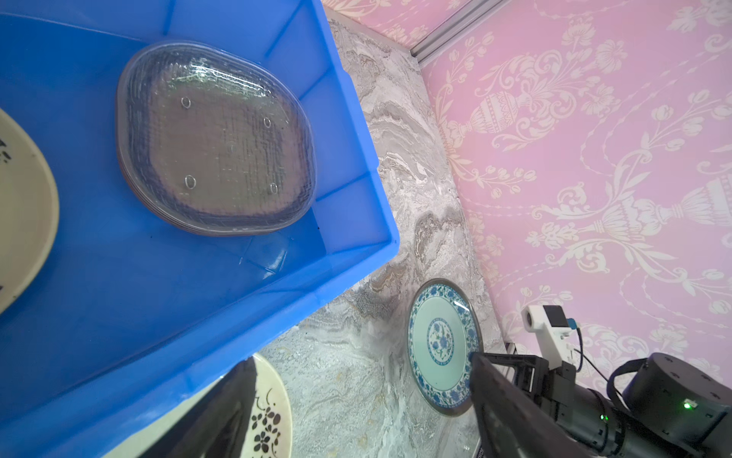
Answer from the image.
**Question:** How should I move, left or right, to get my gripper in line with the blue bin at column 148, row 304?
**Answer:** Going by the photo, left.

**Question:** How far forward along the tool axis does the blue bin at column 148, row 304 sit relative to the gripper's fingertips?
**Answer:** 7.3 centimeters.

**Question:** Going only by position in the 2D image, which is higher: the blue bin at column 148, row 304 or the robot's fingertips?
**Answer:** The blue bin at column 148, row 304 is higher in the 2D image.

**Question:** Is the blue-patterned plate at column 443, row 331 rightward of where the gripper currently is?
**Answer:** yes

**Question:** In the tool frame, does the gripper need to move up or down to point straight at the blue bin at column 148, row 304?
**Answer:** The gripper should go down.

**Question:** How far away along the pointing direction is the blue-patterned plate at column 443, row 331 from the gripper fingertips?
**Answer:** 19.8 centimeters more.

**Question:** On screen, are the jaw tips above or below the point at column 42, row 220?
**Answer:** In the 2D image, the jaw tips are below the point at column 42, row 220.

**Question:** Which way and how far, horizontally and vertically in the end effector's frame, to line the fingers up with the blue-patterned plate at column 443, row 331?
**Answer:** Shift 11.4 centimeters right and 20.2 centimeters down.

